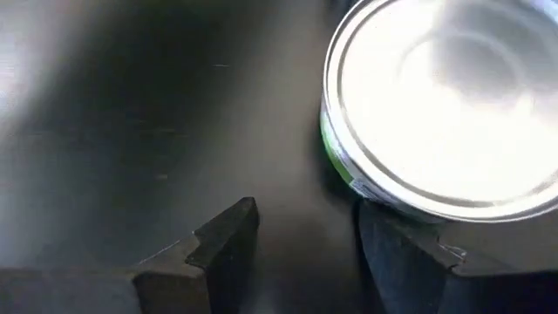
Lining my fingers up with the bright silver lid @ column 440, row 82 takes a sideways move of 4.2 cm right.
